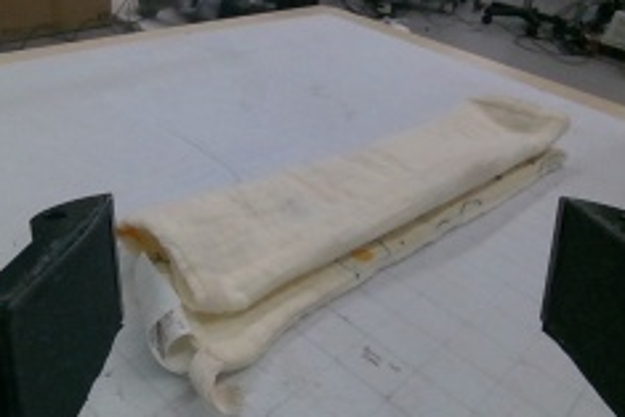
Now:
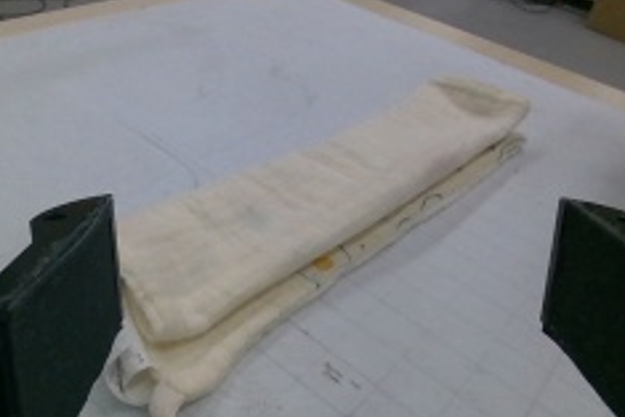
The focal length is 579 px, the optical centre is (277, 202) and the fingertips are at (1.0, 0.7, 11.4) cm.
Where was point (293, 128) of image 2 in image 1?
[333, 139]
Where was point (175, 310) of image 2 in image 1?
[217, 284]
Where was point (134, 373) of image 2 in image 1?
[175, 338]
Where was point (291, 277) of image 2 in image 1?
[330, 265]
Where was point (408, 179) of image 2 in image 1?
[447, 180]
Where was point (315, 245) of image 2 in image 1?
[354, 234]
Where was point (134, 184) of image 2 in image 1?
[178, 180]
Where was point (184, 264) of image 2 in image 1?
[226, 245]
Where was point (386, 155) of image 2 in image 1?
[425, 160]
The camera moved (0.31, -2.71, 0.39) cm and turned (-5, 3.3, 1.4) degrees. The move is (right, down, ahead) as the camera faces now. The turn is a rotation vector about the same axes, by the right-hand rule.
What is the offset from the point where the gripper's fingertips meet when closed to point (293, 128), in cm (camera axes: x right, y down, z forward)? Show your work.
In image 1: (333, 139)
Lens distortion: small
With the camera's turn undone = (333, 139) rotated by (5, -3.3, -1.4) degrees = (298, 87)
Parallax in y = 87 − 128 = -41 px
Pixels from centre = 87 − 202 = -115 px
Depth = (focal length × move down − pixels from centre × move ahead) / parallax = (579 × (-2.71) − (-115) × 0.39) / (-41) = (-1569.09 − (-44.85)) / (-41) = -1524.24 / (-41) = 37.2 cm
Right of the camera = (x − centre x) × depth / focal length = (293 − 277) × 37.2 / 579 = 1.0 cm
Down from the camera = (y − centre y) × depth / focal length = (128 − 202) × 37.2 / 579 = -4.8 cm
Offset = (right, down, depth) − fingertips = (1.0, -4.8, 37.2) − (1.0, 0.7, 11.4) = (0.0, -5.5, 25.8) cm
Between the fingers? no
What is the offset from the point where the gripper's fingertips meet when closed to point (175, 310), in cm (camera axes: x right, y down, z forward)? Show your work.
In image 1: (217, 284)
Lens distortion: small
With the camera's turn undone = (217, 284) rotated by (5, -3.3, -1.4) degrees = (185, 235)
Parallax in y = 235 − 310 = -75 px
Pixels from centre = 235 − 202 = 33 px
Depth = (focal length × move down − pixels from centre × move ahead) / parallax = (579 × (-2.71) − 33 × 0.39) / (-75) = (-1569.09 − 12.87) / (-75) = -1581.96 / (-75) = 21.1 cm
Right of the camera = (x − centre x) × depth / focal length = (175 − 277) × 21.1 / 579 = -3.7 cm
Down from the camera = (y − centre y) × depth / focal length = (310 − 202) × 21.1 / 579 = 3.9 cm
Offset = (right, down, depth) − fingertips = (-3.7, 3.9, 21.1) − (1.0, 0.7, 11.4) = (-4.7, 3.2, 9.7) cm
Between the fingers? no
